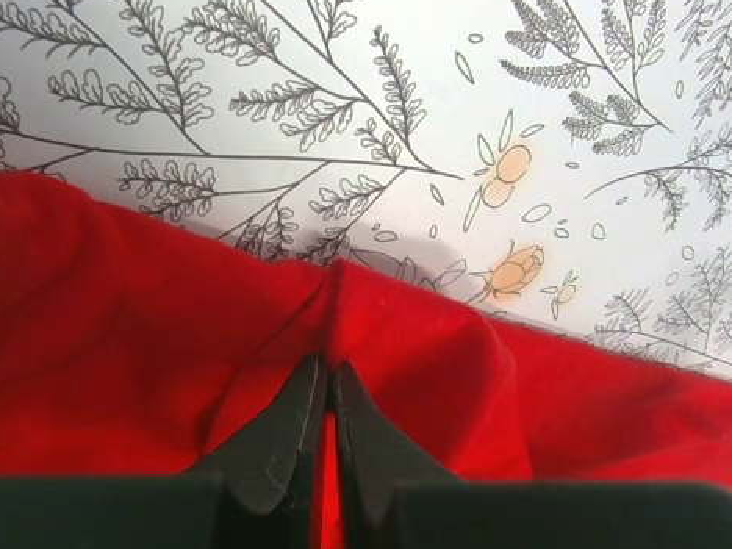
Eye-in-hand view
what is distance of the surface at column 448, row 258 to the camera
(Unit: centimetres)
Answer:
16.6 cm
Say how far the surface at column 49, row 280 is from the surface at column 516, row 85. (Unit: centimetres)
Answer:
10.7 cm
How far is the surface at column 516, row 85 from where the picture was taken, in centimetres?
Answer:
14.3 cm
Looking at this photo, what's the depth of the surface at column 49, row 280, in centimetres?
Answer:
10.0 cm
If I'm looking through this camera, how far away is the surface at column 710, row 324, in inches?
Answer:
10.7 in
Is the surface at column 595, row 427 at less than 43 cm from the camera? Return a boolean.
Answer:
True
